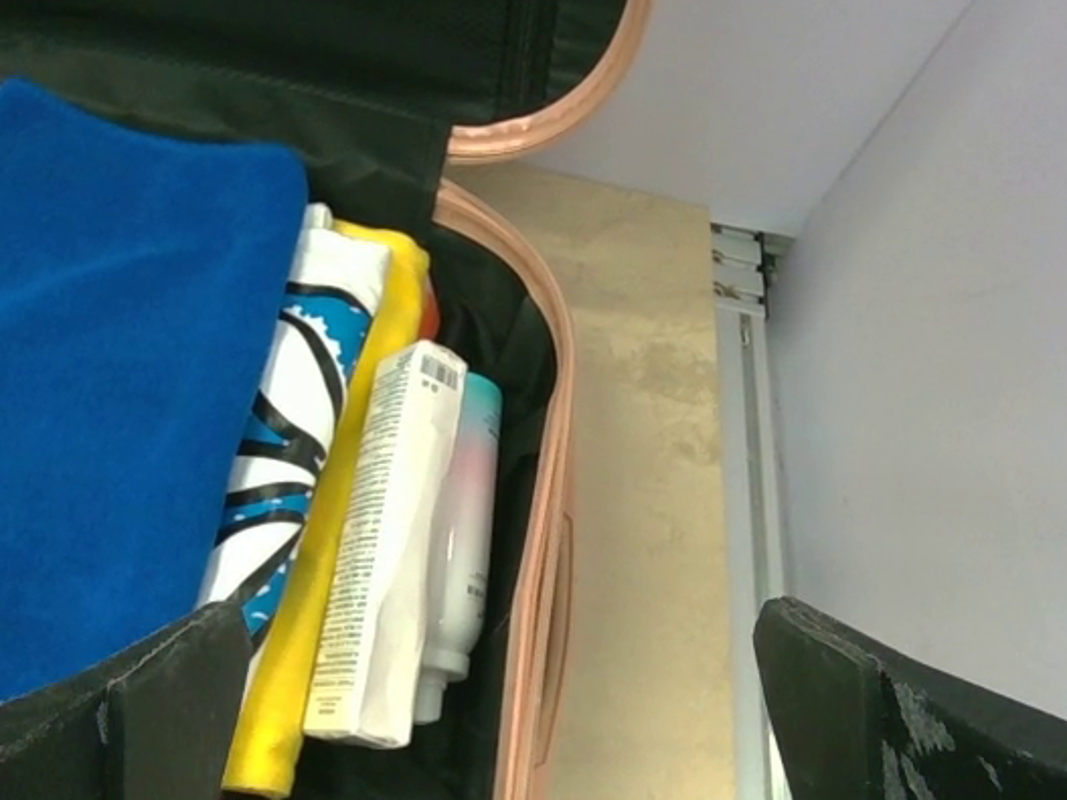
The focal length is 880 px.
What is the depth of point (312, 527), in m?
0.350
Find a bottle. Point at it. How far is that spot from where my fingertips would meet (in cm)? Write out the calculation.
Where the fingertips would meet: pixel (500, 680), depth: about 14.6 cm
Bottle: pixel (468, 515), depth: about 38.0 cm
Ahead = object depth - fingertip depth = 38.0 - 14.6 = 23.4 cm
Right of the fingertips: about -1.7 cm
Down from the fingertips: about -1.4 cm
Distance = sqrt(ahead^2 + right^2 + down^2) = sqrt(23.4^2 + (-1.7)^2 + (-1.4)^2) = 23.5 cm
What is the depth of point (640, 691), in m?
0.454
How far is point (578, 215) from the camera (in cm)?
60.3
